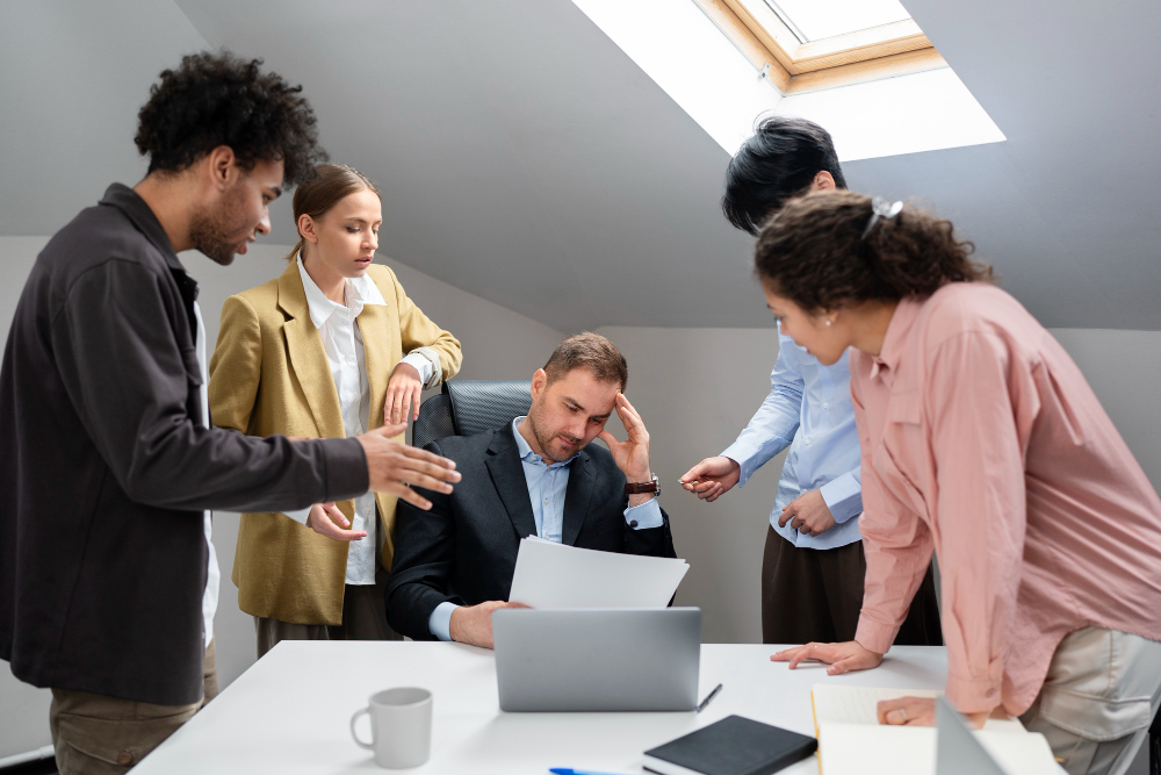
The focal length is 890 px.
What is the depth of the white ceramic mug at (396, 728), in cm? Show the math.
Edge pixels: (350, 728), (431, 728)
True size ≈ 9.9 cm
Size in the image = 431 - 350 = 81 px
Distance from the camera = focal length × true size / size in the image = 890 × 9.9 / 81 = 108.8 cm
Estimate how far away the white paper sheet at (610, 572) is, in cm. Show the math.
Edge pixels: (515, 568), (673, 593)
True size ≈ 24.8 cm
Size in the image = √((673 - 515)² + (593 - 568)²) = 160 px
Distance from the camera = focal length × true size / size in the image = 890 × 24.8 / 160 = 137.9 cm
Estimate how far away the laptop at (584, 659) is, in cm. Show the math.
Edge pixels: (494, 656), (699, 656)
True size ≈ 28.4 cm
Size in the image = 699 - 494 = 205 px
Distance from the camera = focal length × true size / size in the image = 890 × 28.4 / 205 = 123.3 cm
